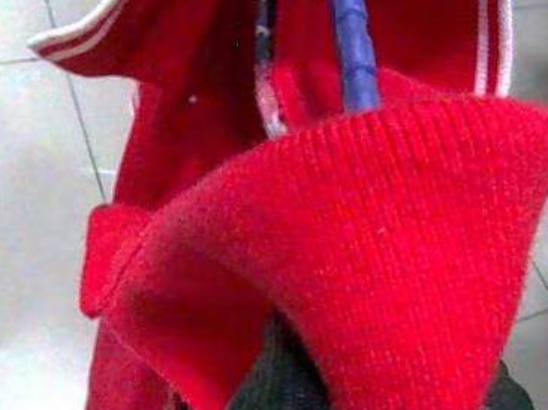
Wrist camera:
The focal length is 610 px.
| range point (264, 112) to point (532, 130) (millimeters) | 65 |
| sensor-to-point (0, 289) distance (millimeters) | 720 |
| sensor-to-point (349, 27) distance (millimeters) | 97 |
